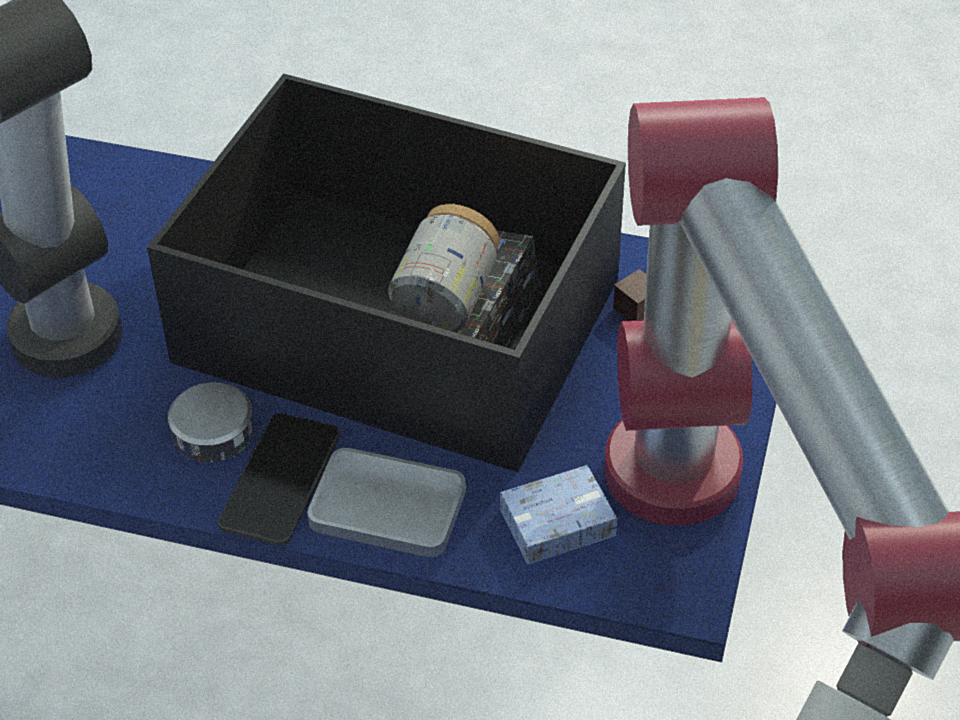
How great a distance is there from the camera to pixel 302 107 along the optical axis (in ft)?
6.478

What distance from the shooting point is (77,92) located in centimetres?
332.6

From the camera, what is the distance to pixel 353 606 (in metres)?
2.528

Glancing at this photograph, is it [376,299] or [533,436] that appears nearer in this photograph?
[533,436]

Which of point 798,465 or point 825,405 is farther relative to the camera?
point 798,465

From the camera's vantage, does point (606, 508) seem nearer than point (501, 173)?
Yes

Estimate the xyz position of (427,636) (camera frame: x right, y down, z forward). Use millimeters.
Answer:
(-74, 388, 2493)

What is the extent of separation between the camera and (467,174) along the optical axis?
6.383ft

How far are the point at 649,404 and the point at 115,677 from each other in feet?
3.690

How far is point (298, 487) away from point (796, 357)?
568mm

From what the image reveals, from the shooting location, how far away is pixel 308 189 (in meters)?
2.065

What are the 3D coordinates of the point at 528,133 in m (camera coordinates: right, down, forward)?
(0.088, -0.412, 3.233)

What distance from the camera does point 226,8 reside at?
11.487 feet

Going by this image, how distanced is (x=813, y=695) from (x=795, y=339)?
282 millimetres

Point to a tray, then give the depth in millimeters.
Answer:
[387, 502], 1761 millimeters

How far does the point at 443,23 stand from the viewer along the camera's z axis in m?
3.461

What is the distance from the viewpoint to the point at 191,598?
2.541 m

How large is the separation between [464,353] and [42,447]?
1.511 feet

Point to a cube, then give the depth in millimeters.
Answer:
[631,296], 1905 millimeters
